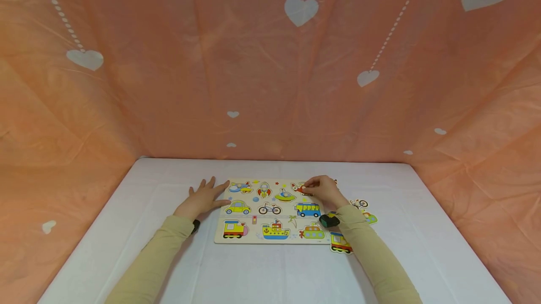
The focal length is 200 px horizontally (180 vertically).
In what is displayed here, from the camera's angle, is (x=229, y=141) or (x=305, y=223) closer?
(x=305, y=223)

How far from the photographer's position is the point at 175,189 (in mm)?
609

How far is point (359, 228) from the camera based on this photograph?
459mm

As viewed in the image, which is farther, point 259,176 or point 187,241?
point 259,176

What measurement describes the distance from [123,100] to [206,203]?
0.36 m

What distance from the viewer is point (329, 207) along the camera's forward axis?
0.61 meters

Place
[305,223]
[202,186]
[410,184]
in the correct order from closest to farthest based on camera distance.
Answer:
[305,223]
[202,186]
[410,184]

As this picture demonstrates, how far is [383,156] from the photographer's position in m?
0.74

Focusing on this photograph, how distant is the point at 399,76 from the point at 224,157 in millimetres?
580

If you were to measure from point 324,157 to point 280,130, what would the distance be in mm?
224

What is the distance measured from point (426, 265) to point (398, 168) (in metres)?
0.36

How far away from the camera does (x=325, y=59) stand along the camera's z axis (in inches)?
17.15

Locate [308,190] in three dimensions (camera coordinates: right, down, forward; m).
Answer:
(0.109, 0.133, 0.618)

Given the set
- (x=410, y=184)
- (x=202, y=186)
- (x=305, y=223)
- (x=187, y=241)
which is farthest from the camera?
(x=410, y=184)

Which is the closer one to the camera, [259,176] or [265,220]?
[265,220]

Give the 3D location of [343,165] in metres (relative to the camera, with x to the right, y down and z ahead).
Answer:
(0.262, 0.058, 0.746)

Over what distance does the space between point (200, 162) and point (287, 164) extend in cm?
31.3

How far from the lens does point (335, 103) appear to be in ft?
1.75

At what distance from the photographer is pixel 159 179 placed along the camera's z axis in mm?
634

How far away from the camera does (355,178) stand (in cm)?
70.0

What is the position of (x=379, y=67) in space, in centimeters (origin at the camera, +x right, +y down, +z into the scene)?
(25.1, -22.0, 47.2)

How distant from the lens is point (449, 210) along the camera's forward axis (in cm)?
61.8

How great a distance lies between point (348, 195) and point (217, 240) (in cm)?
42.0
